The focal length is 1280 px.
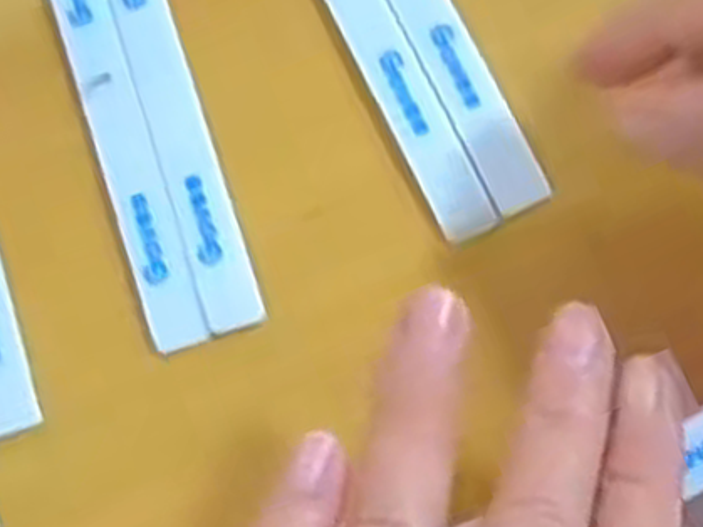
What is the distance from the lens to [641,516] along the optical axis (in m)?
0.217

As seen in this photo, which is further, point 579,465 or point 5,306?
point 5,306

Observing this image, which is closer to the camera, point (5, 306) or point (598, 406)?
point (598, 406)

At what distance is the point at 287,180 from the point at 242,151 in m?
0.012

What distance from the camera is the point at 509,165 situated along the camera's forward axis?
278 millimetres

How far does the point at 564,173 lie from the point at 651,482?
0.273 ft

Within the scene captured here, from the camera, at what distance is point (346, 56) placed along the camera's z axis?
11.17 inches

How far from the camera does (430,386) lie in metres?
0.220

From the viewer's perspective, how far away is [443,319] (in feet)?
0.732

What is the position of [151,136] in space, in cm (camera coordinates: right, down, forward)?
(-4.4, -2.8, 28.1)

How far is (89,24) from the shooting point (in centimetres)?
28.7

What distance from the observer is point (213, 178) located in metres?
0.279

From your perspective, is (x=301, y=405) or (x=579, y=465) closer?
(x=579, y=465)

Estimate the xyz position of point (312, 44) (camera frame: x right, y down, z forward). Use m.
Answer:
(-0.009, -0.049, 0.285)

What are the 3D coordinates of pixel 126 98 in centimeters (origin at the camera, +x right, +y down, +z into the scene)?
(-5.0, -3.7, 28.3)

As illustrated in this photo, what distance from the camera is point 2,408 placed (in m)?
0.272

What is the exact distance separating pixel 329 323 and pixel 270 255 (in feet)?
0.064

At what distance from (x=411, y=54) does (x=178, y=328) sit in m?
0.078

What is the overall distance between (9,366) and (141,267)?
35mm

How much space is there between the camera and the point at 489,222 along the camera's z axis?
27.7 centimetres

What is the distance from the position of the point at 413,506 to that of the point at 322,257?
0.079m
